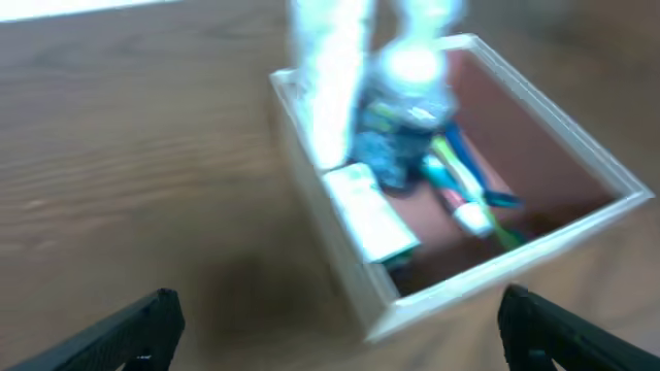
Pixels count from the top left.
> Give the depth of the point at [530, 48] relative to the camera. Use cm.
47.4 cm
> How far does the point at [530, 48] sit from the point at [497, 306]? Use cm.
39.3 cm
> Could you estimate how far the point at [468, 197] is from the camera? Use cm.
28.7 cm
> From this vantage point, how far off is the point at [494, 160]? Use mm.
326 mm
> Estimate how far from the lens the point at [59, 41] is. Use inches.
16.0 in
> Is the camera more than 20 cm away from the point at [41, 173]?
Yep
